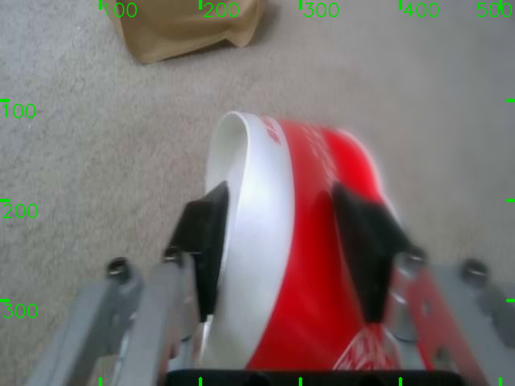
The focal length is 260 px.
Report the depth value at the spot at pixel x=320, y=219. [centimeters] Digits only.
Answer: 12.3
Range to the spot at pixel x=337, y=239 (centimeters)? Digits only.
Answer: 12.4
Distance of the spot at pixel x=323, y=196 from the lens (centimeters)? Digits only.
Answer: 13.0
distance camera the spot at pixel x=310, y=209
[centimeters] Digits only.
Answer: 12.1
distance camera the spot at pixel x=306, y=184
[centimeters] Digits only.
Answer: 12.7
